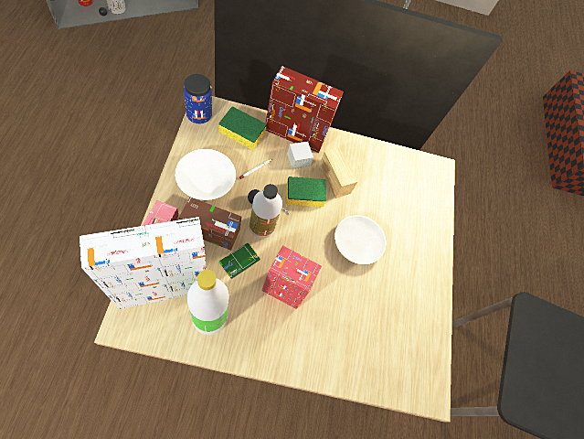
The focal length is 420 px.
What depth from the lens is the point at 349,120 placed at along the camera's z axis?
155.4 centimetres

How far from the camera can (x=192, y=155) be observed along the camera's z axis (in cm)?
107.4

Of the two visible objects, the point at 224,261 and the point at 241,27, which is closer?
the point at 224,261

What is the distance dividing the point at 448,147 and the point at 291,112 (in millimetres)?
1465

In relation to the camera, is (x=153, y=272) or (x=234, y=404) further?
(x=234, y=404)

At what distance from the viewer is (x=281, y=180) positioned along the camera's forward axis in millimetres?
1120

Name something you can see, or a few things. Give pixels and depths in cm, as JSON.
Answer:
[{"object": "jar", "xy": [197, 98], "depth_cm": 105.8}, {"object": "box", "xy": [214, 222], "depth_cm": 95.1}, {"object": "sponge", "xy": [242, 128], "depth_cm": 112.2}, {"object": "bottle", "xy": [265, 211], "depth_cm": 91.6}]

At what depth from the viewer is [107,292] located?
2.603 feet

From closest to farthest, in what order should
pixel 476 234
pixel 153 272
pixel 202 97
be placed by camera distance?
pixel 153 272 → pixel 202 97 → pixel 476 234

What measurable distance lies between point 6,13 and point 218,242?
82.28 inches

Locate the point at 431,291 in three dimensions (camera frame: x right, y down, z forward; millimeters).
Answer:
(354, 181, 1054)

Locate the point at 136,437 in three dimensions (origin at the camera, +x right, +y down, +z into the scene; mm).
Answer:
(-548, 768, 1468)

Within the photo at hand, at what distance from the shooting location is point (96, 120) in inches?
78.10

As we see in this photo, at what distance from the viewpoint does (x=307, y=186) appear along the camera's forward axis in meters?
1.082

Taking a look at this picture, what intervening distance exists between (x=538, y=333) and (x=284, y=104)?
1119mm

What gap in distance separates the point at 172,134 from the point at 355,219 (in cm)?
126.2

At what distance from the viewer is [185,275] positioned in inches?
32.36

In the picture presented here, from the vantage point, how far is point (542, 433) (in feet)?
4.088
